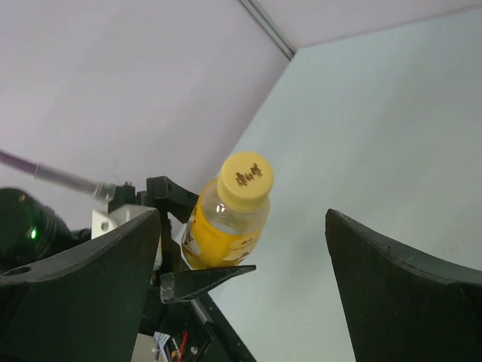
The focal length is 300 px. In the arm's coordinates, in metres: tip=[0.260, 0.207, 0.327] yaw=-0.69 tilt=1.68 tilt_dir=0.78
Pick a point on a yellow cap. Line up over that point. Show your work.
Yellow cap: at (245, 179)
Where the gripper would land: (446, 360)
Error right in the image ≈ 0.004 m
Error up in the image ≈ 0.024 m
Image right, in the arm's axes = (cos(yaw), sin(yaw)) = (cos(-0.69), sin(-0.69)) = (0.771, -0.637)
Image up, in the arm's axes = (-sin(yaw), cos(yaw)) = (0.637, 0.771)
Move = error right × image right + error up × image up = 0.004 × (0.771, -0.637) + 0.024 × (0.637, 0.771) = (0.018, 0.016) m
Target = tip + move = (0.260, 0.207) + (0.018, 0.016) = (0.278, 0.223) m
Length of the move = √(0.018² + 0.016²) = 0.024 m
Lined up before moving (within 0.02 m)? 0.024 ≥ 0.02, so no
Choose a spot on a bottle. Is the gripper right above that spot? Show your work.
Bottle: at (228, 219)
Where the gripper would land: (446, 360)
Error right in the image ≈ -0.033 m
Error up in the image ≈ 0.030 m
Image right, in the arm's axes = (cos(yaw), sin(yaw)) = (cos(-0.69), sin(-0.69)) = (0.771, -0.637)
Image up, in the arm's axes = (-sin(yaw), cos(yaw)) = (0.637, 0.771)
Move = error right × image right + error up × image up = -0.033 × (0.771, -0.637) + 0.030 × (0.637, 0.771) = (-0.006, 0.044) m
Target = tip + move = (0.260, 0.207) + (-0.006, 0.044) = (0.254, 0.251) m
Length of the move = √((-0.006)² + 0.044²) = 0.044 m
Lined up (within 0.02 m)? 0.044 ≥ 0.02, so no
